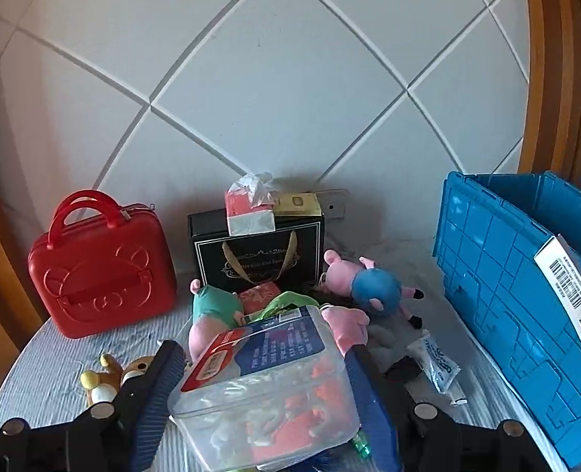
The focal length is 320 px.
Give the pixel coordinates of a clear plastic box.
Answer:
(262, 403)

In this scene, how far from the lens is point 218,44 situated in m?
0.57

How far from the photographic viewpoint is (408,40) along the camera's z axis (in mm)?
642

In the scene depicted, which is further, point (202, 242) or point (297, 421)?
point (202, 242)

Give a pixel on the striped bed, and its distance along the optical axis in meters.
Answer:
(49, 374), 0.496 meters

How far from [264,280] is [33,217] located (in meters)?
0.62

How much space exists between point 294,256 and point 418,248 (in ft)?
1.34

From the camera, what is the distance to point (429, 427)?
6.6 cm

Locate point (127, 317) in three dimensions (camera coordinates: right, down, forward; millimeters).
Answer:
(-348, 170, 607)

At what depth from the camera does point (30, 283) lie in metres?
0.64

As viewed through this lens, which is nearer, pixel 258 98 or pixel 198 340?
pixel 198 340

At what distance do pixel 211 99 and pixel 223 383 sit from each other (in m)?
0.65

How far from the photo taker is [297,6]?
0.56 metres

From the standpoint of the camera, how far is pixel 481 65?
2.290 ft

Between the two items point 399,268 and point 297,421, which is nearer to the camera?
point 297,421

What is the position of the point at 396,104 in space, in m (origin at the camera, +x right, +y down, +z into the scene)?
(0.266, -0.328, 0.719)

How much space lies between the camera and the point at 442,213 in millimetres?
608

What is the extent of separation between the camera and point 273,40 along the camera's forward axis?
1.951 feet

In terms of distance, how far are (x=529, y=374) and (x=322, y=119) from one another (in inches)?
26.05
